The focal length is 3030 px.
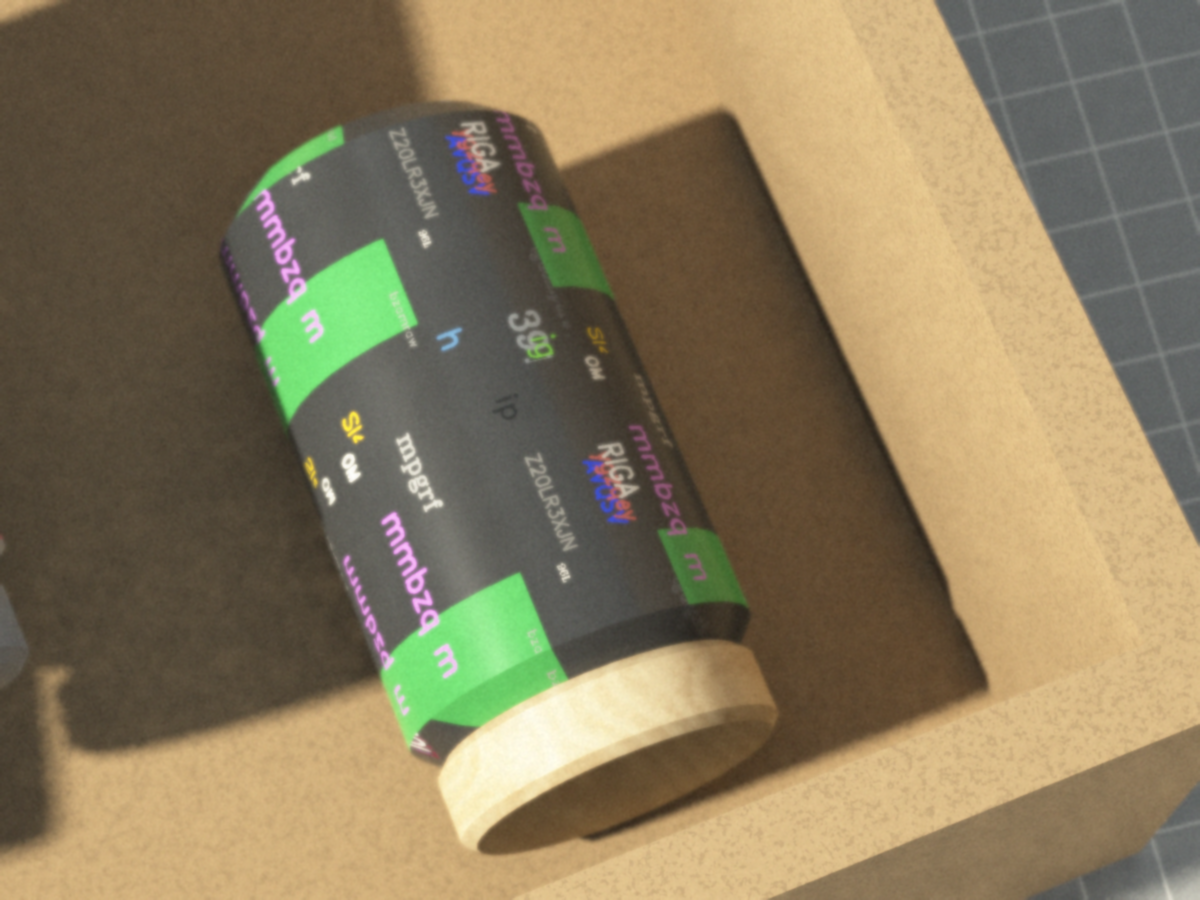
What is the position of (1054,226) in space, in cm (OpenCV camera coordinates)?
(8.8, -4.3, 59.0)

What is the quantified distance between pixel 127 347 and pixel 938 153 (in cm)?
18.6

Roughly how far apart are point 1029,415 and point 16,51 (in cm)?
24.3

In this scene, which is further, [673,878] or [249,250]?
[249,250]

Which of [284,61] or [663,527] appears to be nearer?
[663,527]

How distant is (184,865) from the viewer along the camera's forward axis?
549mm

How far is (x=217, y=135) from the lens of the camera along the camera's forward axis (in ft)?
1.951

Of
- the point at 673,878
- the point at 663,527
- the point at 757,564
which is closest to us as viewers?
the point at 673,878

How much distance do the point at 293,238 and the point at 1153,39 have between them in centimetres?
18.6

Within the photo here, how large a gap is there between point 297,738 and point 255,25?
145 mm

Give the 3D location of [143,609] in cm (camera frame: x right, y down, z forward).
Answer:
(-8.5, 3.0, 56.5)

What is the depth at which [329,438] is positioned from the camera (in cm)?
52.1

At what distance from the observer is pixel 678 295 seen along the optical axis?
58.3 cm

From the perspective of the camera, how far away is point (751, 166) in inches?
23.21

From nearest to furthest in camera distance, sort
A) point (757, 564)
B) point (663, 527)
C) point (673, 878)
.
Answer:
point (673, 878), point (663, 527), point (757, 564)

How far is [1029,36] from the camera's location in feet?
1.977

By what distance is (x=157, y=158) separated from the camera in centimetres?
59.3

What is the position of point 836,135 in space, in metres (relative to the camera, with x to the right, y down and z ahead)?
(0.040, -0.053, 0.509)

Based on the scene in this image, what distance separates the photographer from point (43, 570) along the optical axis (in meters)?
0.567

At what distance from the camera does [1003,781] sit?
0.434 meters

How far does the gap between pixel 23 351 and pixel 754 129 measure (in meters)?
0.146

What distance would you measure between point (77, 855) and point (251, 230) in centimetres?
11.8
